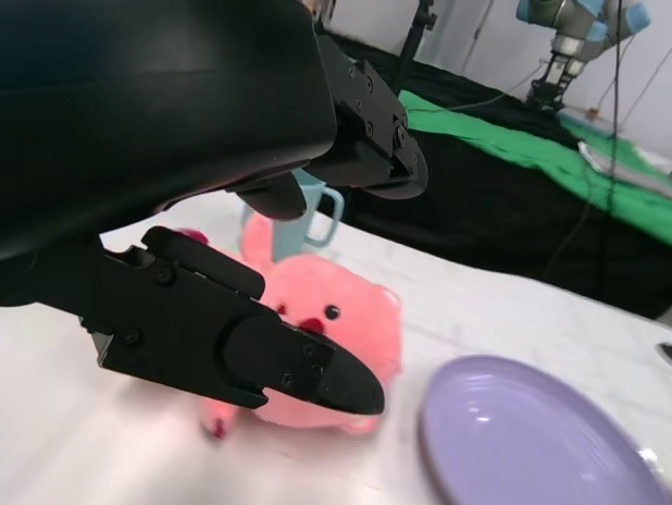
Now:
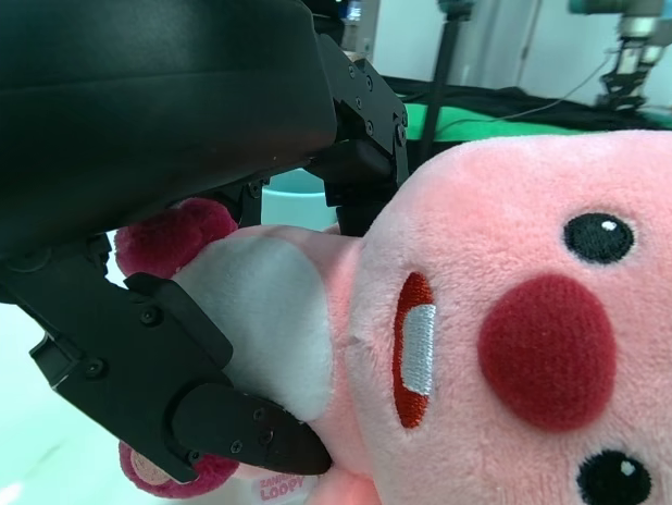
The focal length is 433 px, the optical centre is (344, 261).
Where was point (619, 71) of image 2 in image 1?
[547, 79]
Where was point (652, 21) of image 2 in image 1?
[578, 43]
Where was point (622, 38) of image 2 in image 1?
[553, 52]
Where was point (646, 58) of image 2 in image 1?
[570, 70]
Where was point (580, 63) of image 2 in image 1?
[522, 54]
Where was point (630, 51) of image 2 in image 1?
[557, 64]
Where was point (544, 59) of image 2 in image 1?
[492, 43]
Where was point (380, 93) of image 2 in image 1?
on the gripper
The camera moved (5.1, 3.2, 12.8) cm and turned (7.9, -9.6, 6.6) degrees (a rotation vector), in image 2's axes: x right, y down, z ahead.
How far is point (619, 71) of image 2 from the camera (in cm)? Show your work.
In image 1: (547, 79)
Lens distortion: small
Corrected for the turn = (547, 79) rotated by (-7.9, 9.6, -6.6) degrees = (609, 106)
Shift in y = 106 - 71 = 35 px
Pixels from centre = 106 - 261 = -155 px
Depth = (focal length * move down - pixels from centre * move ahead) / shift = (433 * 3.2 - (-155) * 12.8) / 35 = (1385.6 - (-1984)) / 35 = 3369.6 / 35 = 96.3 cm
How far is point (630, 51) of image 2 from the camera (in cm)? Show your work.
In image 1: (557, 64)
Lens distortion: small
Corrected for the turn = (557, 64) rotated by (-7.9, 9.6, -6.6) degrees = (617, 89)
Shift in y = 89 - 51 = 38 px
Pixels from centre = 89 - 261 = -172 px
Depth = (focal length * move down - pixels from centre * move ahead) / shift = (433 * 3.2 - (-172) * 12.8) / 38 = (1385.6 - (-2201.6)) / 38 = 3587.2 / 38 = 94.4 cm
